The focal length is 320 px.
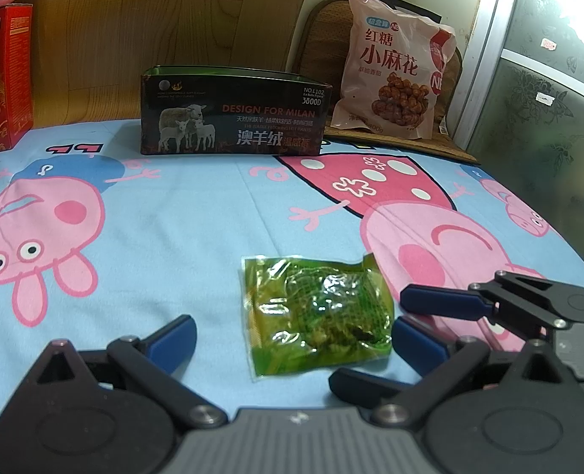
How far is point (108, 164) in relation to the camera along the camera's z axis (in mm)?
265

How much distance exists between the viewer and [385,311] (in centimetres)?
17.3

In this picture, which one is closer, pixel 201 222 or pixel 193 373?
pixel 193 373

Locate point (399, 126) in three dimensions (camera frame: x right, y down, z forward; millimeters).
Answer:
(176, -184, 481)

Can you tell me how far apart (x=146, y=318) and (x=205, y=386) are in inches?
1.91

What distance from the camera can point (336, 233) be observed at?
23.6 cm

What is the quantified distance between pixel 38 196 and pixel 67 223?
0.191ft

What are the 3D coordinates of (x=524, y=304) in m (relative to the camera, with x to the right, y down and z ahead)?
(0.123, 0.035, 0.132)

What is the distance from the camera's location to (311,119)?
331mm

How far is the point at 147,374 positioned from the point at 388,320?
0.136 metres

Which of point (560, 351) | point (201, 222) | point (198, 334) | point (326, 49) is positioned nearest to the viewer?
point (560, 351)

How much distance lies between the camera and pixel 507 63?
0.468m

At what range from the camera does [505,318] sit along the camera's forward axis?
0.141 m

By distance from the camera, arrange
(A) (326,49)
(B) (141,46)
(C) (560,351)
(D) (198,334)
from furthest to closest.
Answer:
(A) (326,49)
(B) (141,46)
(D) (198,334)
(C) (560,351)

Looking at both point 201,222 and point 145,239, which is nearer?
point 145,239

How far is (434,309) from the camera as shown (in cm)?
17.4

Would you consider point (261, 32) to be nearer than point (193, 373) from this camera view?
No

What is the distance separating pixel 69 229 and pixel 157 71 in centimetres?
23.8

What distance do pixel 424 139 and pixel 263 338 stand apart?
51.6cm

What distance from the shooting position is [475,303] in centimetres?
15.4

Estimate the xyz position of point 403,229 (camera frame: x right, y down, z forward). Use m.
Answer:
(0.095, -0.006, 0.258)

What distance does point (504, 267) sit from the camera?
246 millimetres

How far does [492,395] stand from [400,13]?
53.1 centimetres
